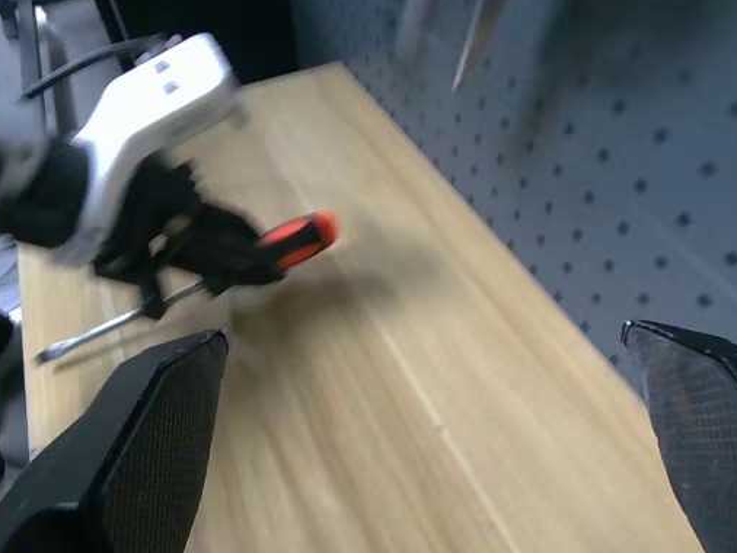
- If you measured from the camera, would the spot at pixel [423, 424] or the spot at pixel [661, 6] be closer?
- The spot at pixel [661, 6].
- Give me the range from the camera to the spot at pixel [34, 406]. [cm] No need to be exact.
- 32 cm.
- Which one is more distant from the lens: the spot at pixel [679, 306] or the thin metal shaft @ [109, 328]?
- The thin metal shaft @ [109, 328].
